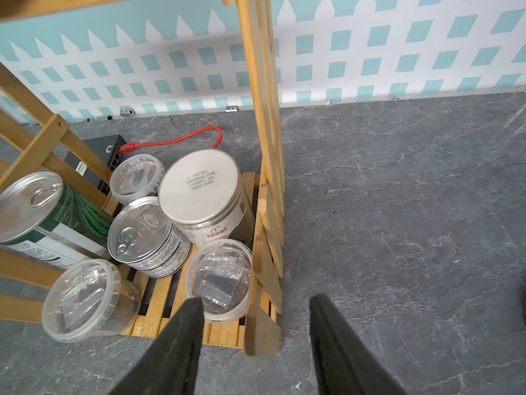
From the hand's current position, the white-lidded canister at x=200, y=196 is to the left.
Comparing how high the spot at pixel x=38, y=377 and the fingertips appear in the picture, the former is lower.
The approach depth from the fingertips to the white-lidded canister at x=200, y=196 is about 133 mm.
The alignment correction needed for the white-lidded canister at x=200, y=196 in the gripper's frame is 57 mm left and 21 mm down.
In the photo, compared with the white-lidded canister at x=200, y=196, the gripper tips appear lower.
